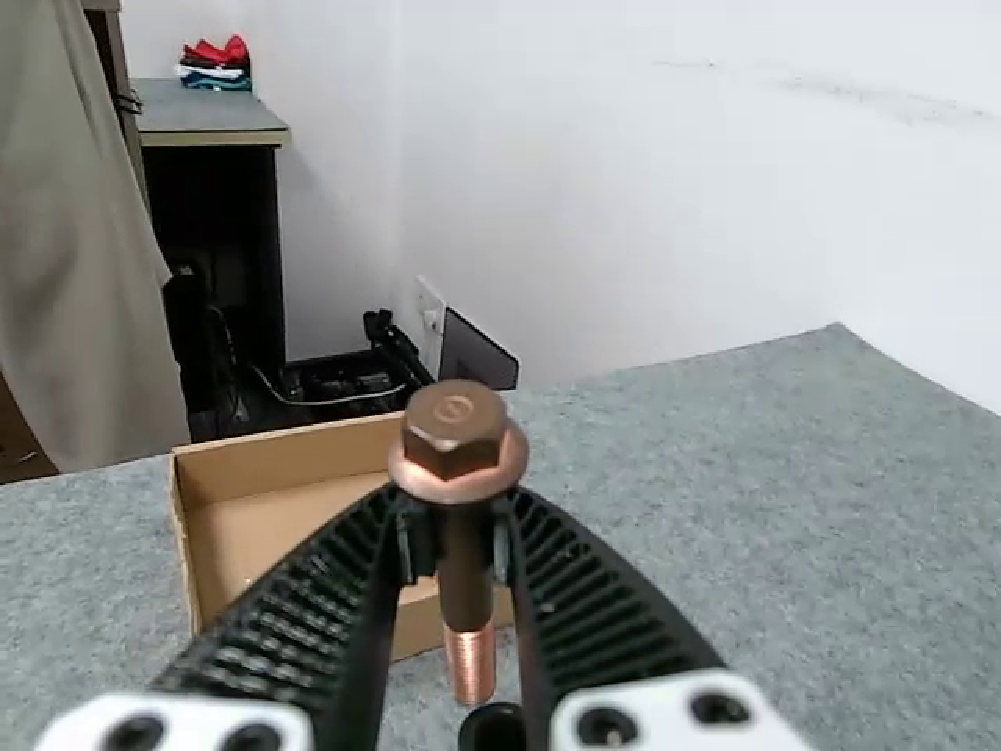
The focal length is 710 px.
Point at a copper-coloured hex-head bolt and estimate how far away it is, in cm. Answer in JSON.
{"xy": [460, 452], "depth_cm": 11.3}
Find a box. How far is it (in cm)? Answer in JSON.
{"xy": [252, 493], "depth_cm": 44.6}
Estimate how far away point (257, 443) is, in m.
0.43
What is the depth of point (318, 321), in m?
1.82
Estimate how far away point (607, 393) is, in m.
0.59
